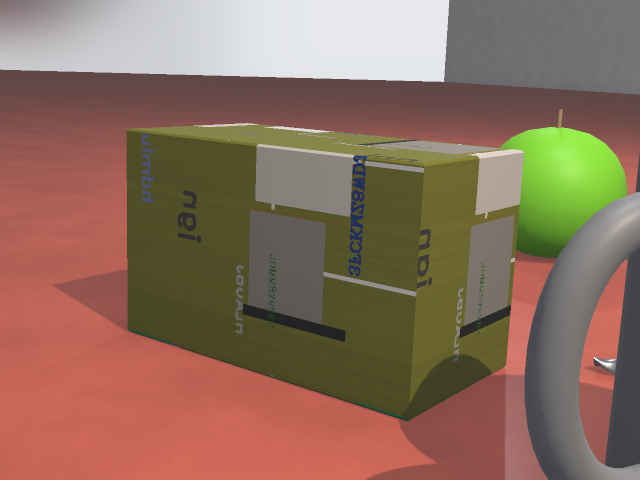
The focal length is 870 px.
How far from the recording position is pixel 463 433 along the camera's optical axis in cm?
25.5

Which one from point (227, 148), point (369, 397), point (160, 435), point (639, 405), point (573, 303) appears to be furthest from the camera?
point (227, 148)

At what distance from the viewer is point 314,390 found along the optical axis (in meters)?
0.283

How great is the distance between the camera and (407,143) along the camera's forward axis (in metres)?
0.305

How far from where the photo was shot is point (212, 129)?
33.2 cm

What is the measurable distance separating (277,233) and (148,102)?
1.714m

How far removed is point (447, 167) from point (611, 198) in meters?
0.238

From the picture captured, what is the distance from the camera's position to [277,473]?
0.226 meters

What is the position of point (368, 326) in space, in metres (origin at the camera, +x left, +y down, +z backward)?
(-0.015, 0.026, -0.265)

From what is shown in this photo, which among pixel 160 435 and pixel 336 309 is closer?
pixel 160 435

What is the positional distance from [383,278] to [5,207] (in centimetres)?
40.4

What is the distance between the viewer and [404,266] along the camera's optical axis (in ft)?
0.835

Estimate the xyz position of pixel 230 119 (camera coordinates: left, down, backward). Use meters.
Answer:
(0.154, -0.207, -1.503)

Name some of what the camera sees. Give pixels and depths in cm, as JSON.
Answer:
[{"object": "box", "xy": [325, 257], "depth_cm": 27.2}]

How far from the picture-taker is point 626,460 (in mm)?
191

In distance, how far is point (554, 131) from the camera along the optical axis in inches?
18.82

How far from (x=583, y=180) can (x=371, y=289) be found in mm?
234

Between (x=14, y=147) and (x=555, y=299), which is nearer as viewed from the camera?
(x=555, y=299)
